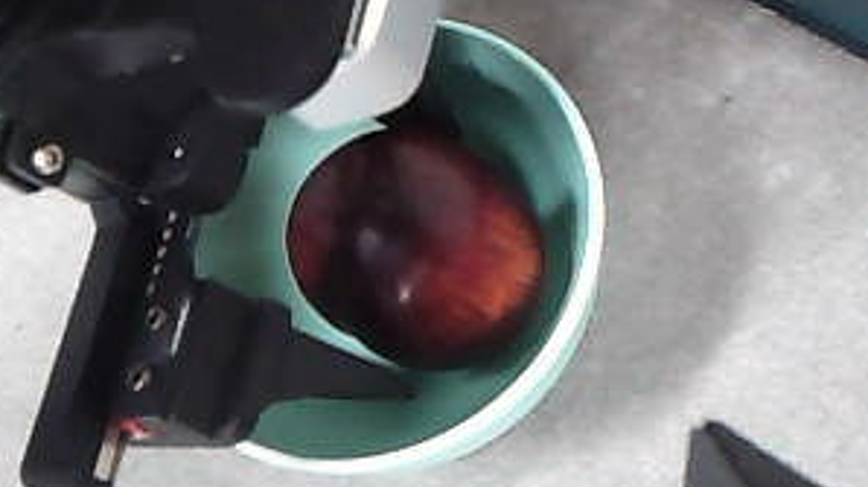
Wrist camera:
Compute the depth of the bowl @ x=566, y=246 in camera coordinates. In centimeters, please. 31.8 cm.
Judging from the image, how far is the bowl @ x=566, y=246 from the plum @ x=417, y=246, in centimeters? 3.9 cm.
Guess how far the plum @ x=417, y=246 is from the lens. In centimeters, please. 30.6 cm.
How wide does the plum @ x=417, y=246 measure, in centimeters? 6.2 cm.
